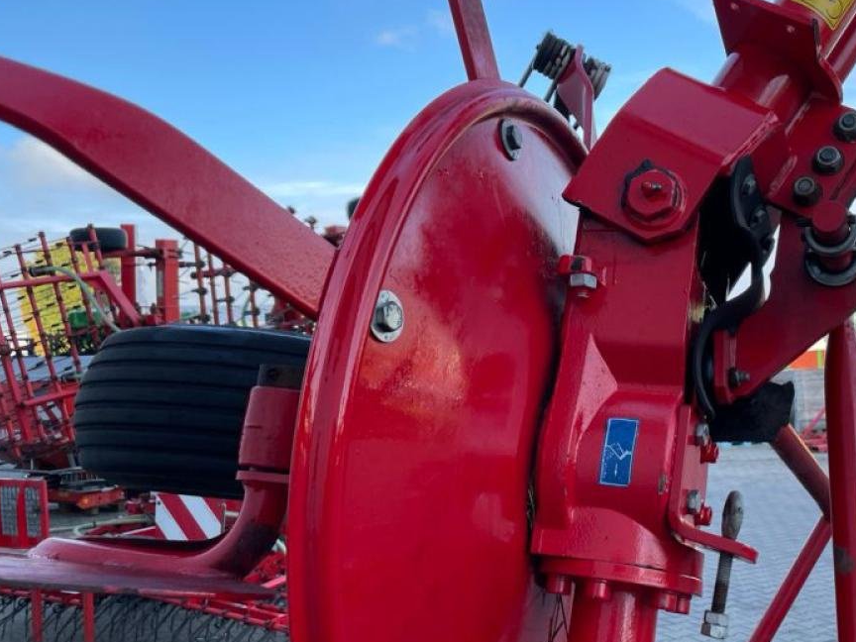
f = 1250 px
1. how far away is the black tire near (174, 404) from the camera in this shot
Around 1.61 m.
